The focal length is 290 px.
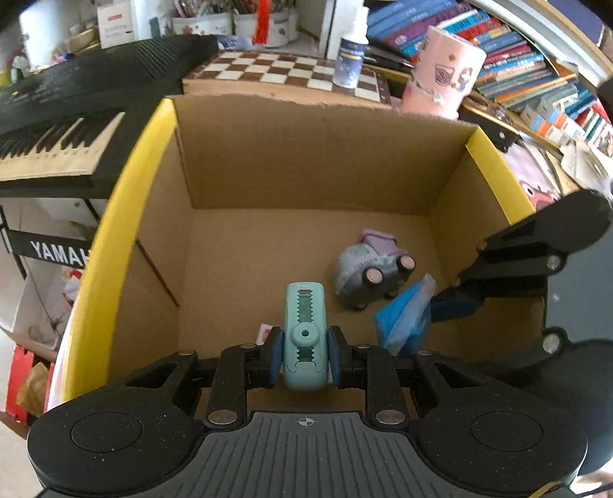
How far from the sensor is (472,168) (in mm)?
192

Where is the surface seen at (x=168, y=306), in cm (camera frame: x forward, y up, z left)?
(17.3, -2.8, 9.3)

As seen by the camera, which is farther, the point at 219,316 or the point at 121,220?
the point at 219,316

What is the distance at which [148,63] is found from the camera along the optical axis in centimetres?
33.0

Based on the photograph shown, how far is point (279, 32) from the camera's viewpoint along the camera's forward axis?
0.457m

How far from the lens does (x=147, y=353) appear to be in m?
0.130

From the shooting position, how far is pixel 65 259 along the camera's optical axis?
0.634 metres

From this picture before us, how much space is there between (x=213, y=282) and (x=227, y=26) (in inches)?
22.85

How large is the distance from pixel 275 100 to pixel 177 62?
32.4 cm

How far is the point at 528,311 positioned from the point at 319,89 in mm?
330

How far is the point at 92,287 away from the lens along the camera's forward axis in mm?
83

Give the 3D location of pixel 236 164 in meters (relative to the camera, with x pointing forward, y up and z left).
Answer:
(0.206, 0.076, 0.055)

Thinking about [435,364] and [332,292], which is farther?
[332,292]

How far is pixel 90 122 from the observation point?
288 mm

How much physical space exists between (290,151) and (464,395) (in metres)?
0.190

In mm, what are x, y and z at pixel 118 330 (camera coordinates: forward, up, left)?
(99, -28, 80)

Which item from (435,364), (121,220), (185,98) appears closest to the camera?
(435,364)

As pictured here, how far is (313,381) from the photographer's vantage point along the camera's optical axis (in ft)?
0.403

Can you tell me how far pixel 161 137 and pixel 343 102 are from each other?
25.8 cm

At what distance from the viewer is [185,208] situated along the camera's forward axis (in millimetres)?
215

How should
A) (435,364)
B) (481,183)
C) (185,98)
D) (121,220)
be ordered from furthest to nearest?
(481,183) → (185,98) → (121,220) → (435,364)

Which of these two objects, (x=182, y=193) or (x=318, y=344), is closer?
(x=318, y=344)

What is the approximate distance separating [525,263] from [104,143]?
16.54 inches
